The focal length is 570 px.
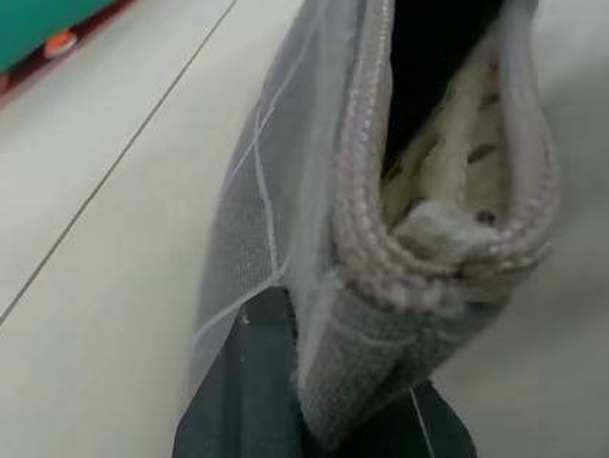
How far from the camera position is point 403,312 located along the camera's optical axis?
55 mm

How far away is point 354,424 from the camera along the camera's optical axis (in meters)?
0.062

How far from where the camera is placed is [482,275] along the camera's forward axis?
5.6 cm

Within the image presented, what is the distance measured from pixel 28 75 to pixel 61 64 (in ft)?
0.135

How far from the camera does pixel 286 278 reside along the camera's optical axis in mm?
93

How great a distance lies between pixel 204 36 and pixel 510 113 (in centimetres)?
36.0

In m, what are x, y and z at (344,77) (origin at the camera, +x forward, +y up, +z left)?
(0.075, 0.019, -0.005)

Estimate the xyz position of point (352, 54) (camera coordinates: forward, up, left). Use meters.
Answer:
(0.075, 0.022, -0.006)

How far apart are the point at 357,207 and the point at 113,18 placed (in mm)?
531

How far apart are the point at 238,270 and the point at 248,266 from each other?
0.013 meters

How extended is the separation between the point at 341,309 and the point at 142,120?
0.307 metres

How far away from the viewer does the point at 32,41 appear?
0.453 meters

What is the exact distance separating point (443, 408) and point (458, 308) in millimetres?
18

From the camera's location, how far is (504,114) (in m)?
0.069

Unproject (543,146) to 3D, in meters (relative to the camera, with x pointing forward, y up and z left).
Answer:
(0.066, 0.009, -0.026)

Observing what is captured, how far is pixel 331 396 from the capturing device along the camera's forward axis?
6.0 centimetres

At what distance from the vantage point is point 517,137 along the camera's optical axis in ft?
0.216

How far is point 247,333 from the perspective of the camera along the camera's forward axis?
6.8cm
